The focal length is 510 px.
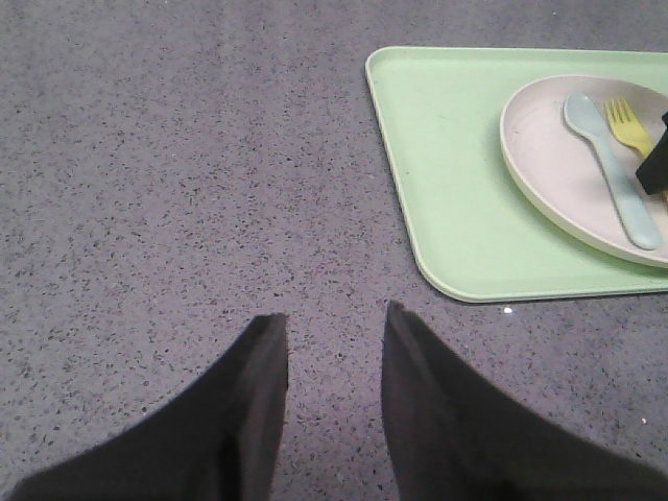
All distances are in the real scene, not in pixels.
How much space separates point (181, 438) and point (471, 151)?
0.373 meters

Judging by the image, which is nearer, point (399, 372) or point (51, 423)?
point (399, 372)

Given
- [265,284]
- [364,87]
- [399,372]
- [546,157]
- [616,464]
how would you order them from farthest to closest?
[364,87] > [546,157] > [265,284] > [399,372] > [616,464]

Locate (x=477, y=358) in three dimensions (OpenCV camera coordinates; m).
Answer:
(0.083, 0.076, 0.298)

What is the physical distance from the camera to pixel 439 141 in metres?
0.411

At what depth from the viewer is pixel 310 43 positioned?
0.481m

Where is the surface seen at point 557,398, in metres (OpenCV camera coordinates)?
(0.125, 0.096, 0.289)

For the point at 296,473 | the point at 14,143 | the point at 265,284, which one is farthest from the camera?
the point at 14,143

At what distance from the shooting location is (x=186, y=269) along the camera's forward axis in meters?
0.315

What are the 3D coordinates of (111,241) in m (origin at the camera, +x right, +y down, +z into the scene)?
(-0.140, 0.009, 0.321)

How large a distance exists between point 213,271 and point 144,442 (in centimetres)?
25.4

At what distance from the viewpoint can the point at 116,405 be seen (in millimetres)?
261

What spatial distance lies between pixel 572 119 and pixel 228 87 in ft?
0.942

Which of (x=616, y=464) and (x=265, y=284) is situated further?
(x=265, y=284)

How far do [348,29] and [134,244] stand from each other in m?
0.307

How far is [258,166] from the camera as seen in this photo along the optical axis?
37.6 centimetres

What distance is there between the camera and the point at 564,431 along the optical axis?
0.070 m

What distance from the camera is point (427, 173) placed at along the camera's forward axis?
0.387 meters

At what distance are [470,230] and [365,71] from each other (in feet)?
0.569

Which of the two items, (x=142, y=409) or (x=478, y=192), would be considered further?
(x=478, y=192)

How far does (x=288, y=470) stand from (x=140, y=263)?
0.150 metres

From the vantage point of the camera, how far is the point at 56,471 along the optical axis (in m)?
0.061

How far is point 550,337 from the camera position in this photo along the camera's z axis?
312 millimetres
